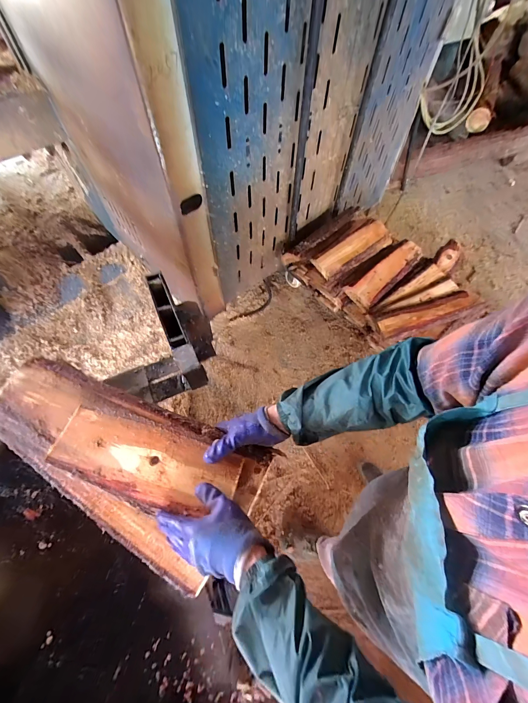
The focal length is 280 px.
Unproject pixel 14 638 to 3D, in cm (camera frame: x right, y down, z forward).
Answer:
(-38.7, 44.6, 43.7)

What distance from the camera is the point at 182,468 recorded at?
0.455 m

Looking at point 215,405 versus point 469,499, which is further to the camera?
point 215,405

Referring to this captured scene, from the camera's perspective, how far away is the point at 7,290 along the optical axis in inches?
64.92

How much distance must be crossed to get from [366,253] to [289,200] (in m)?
0.447

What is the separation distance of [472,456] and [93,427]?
20.85 inches

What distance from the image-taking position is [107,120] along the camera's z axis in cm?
98.4

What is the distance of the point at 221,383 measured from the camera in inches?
55.98

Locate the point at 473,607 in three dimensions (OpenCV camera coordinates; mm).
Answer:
(134, 163, 180)

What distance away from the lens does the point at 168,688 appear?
0.410 metres

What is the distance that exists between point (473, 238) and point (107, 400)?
2532 millimetres

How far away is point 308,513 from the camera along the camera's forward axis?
46.13 inches

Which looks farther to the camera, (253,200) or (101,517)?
(253,200)

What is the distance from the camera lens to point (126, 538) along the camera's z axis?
0.449 m

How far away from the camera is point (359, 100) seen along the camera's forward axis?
3.742ft

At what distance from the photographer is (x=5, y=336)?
1.559 meters

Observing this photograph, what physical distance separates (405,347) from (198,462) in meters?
0.358

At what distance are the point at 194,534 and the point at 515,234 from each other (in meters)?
2.865

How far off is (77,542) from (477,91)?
234.2 cm

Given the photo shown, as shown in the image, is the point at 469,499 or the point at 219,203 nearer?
the point at 469,499

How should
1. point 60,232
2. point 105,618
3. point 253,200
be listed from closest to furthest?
point 105,618 < point 253,200 < point 60,232

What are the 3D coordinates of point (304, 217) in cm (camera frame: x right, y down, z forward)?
(21.4, -69.9, 147.4)

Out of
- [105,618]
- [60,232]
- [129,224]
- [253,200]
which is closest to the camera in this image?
[105,618]
